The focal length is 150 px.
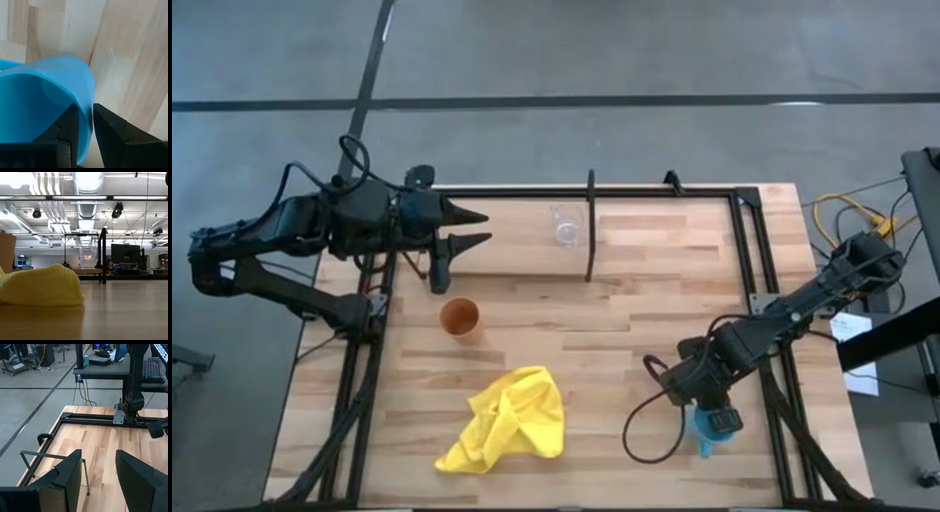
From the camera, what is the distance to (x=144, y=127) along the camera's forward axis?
197 millimetres

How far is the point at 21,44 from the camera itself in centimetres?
18.6

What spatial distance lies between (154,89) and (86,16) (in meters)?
0.110

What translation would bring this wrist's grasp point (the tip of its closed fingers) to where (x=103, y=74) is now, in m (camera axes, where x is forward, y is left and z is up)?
(0.071, -0.019, 0.030)

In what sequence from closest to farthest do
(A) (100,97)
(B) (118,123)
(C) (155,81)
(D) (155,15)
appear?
(B) (118,123)
(D) (155,15)
(C) (155,81)
(A) (100,97)

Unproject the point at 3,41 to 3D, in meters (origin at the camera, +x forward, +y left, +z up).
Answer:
(0.189, 0.103, 0.055)

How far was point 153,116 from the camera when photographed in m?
0.189

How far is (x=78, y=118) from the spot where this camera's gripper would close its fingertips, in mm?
24

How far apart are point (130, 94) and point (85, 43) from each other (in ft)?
0.261

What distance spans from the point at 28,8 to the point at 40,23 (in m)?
0.021

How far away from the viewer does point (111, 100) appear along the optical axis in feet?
0.630

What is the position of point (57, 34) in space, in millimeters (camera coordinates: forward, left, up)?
(174, 30, 56)

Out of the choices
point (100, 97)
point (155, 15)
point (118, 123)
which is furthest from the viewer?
point (100, 97)

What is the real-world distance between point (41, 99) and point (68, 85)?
0.267ft

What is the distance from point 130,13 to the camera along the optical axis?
153 millimetres

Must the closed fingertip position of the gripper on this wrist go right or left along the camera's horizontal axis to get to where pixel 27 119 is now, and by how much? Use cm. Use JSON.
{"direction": "left", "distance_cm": 5.8}

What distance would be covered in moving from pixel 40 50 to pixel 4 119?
95 mm

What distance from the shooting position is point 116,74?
17.8 cm

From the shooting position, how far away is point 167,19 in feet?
0.489

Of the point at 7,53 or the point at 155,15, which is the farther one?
the point at 7,53

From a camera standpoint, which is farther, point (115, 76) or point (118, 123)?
point (115, 76)

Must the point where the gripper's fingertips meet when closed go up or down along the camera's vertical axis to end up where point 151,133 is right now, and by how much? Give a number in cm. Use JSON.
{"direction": "down", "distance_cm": 4.5}

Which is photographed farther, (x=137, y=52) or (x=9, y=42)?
(x=9, y=42)

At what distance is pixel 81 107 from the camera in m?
0.093

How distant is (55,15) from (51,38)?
0.086 feet

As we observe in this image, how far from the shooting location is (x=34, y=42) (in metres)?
0.182

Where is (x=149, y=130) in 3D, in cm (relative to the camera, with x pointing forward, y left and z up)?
(19.7, -8.2, -5.9)
